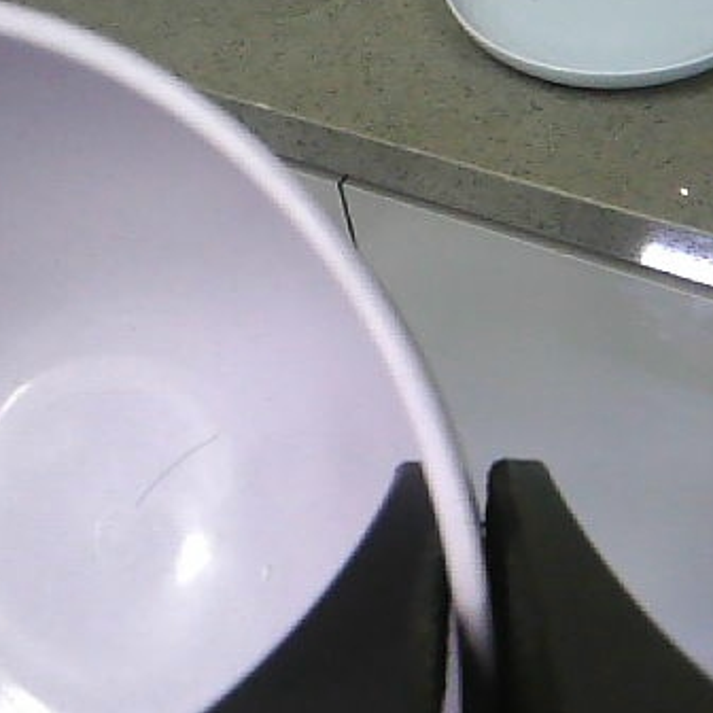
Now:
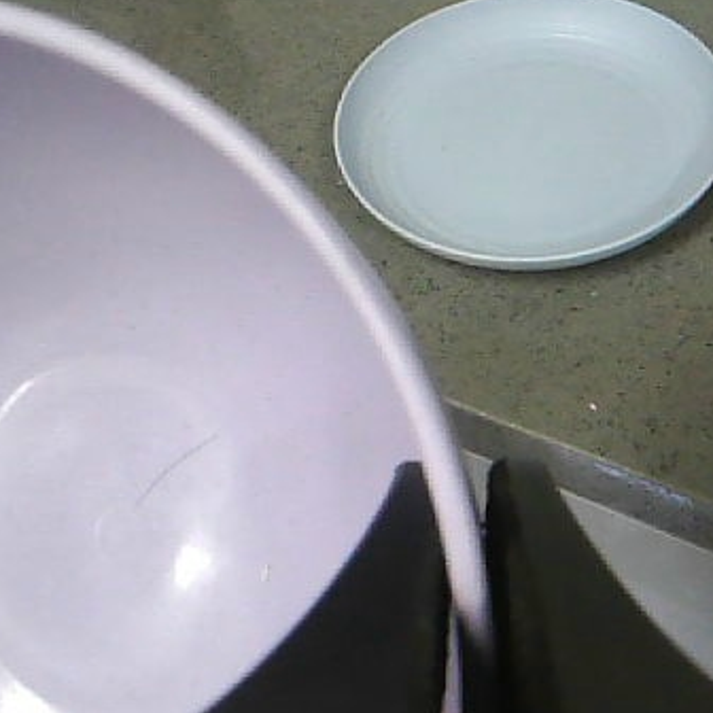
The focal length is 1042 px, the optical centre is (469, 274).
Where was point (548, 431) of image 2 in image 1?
[647, 210]
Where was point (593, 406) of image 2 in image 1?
[684, 191]
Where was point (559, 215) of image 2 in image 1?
[643, 48]
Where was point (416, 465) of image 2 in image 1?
on the gripper
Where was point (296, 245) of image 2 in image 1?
moved
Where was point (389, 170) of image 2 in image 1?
[490, 16]
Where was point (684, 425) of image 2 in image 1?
out of view
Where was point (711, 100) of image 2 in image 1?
out of view
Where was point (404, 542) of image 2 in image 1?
on the gripper
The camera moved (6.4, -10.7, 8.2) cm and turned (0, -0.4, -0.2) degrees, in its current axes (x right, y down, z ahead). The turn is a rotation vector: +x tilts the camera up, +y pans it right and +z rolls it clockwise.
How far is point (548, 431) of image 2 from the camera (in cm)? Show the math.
Match in image 1: (647, 210)
Lens distortion: small
Corrected for the turn = (647, 210) rotated by (0, 0.4, 0.2) degrees = (655, 211)
Shift in y = 211 − 431 = -220 px
Pixels from centre = 211 − 274 = -63 px
Depth = (focal length × move down − pixels from centre × move ahead) ÷ shift = (1042 × (-10.7) − (-63) × 8.2) ÷ (-220) = (-11149.4 − (-516.6)) ÷ (-220) = -10632.8 ÷ (-220) = 48.3 cm
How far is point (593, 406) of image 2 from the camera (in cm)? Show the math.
Match in image 1: (684, 191)
Lens distortion: small
Corrected for the turn = (684, 191) rotated by (0, 0.4, 0.2) degrees = (692, 192)
Shift in y = 192 − 406 = -214 px
Pixels from centre = 192 − 274 = -82 px
Depth = (focal length × move down − pixels from centre × move ahead) ÷ shift = (1042 × (-10.7) − (-82) × 8.2) ÷ (-214) = (-11149.4 − (-672.4)) ÷ (-214) = -10477 ÷ (-214) = 49.0 cm
